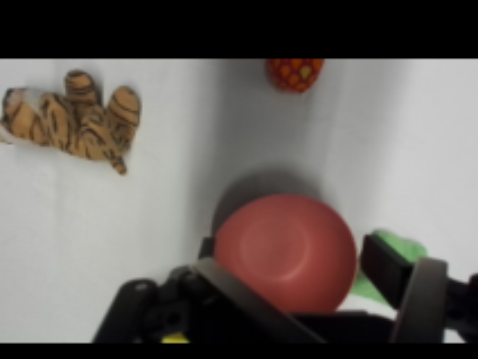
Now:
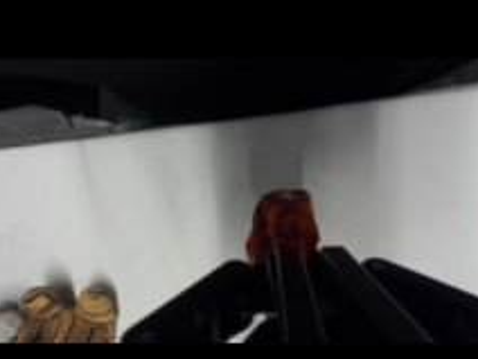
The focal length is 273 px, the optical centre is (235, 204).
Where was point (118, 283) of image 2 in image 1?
[145, 95]
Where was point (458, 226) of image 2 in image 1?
[403, 99]
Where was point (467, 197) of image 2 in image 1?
[412, 78]
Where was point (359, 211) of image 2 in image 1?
[343, 73]
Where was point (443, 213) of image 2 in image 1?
[395, 87]
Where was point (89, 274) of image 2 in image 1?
[120, 82]
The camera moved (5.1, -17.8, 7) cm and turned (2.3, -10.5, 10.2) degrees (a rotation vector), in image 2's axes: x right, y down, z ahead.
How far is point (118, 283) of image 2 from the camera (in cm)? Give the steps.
Match in image 1: (145, 95)
Lens distortion: small
Without the rotation = (145, 95) rotated by (-2.3, 10.5, -10.2) degrees = (183, 124)
Shift in y = 124 − 283 = -159 px
Pixels from centre = 124 − 204 = -80 px
Depth = (focal length × move down − pixels from centre × move ahead) / shift = (273 × (-17.8) − (-80) × 7) / (-159) = (-4859.4 − (-560)) / (-159) = -4299.4 / (-159) = 27.0 cm
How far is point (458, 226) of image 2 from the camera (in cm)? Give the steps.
Match in image 1: (403, 99)
Lens distortion: small
Without the rotation = (403, 99) rotated by (-2.3, 10.5, -10.2) degrees = (453, 62)
Shift in y = 62 − 226 = -164 px
Pixels from centre = 62 − 204 = -142 px
Depth = (focal length × move down − pixels from centre × move ahead) / shift = (273 × (-17.8) − (-142) × 7) / (-164) = (-4859.4 − (-994)) / (-164) = -3865.4 / (-164) = 23.6 cm
